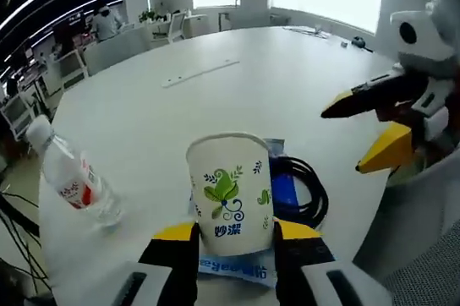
The blue packet stays put; if you carried the thin flat white strip there, would you move it right or left across the image? right
How does the blue packet compare with the white paper cup in distance from the camera? Answer farther or closer. farther
Is the white paper cup less than 100 mm wide from edge to edge? yes
If the robot picked up the thin flat white strip, which way would it have to carry it in the image to reach the white paper cup, down or up? down
To land on the blue packet, should the thin flat white strip move up or down on screen? down
